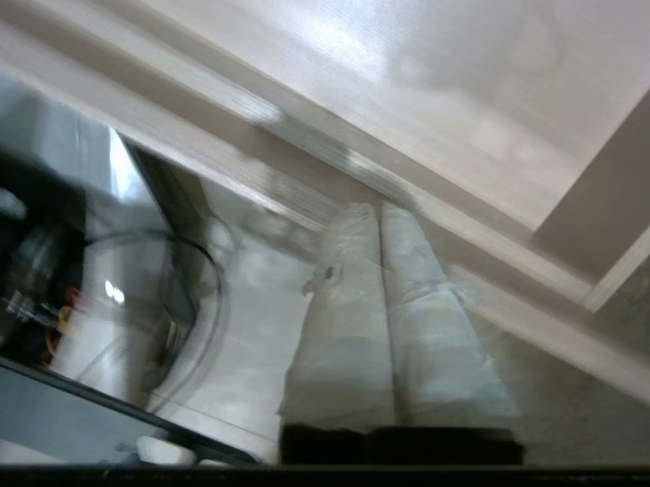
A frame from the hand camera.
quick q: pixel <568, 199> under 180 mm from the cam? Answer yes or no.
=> No
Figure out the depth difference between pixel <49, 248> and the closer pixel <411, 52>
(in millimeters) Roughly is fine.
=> Roughly 103 mm
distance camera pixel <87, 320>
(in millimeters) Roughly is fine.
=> Roughly 511 mm
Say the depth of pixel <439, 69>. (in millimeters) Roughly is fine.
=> Roughly 402 mm
